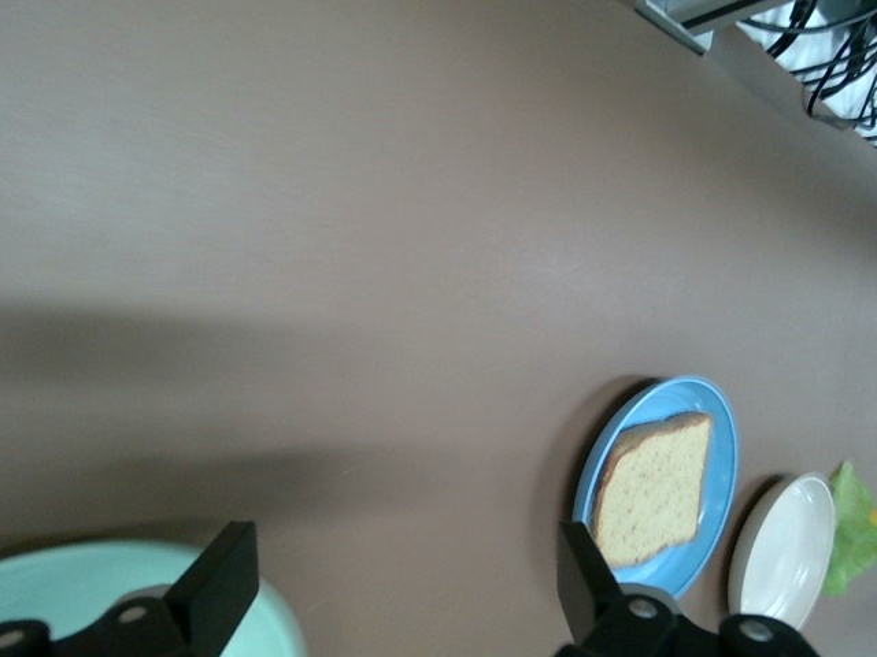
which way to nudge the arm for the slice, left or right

right

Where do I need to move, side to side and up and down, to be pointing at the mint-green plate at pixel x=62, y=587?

left: 14.9 cm; down: 4.9 cm

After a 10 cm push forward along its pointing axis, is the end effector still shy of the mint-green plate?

no

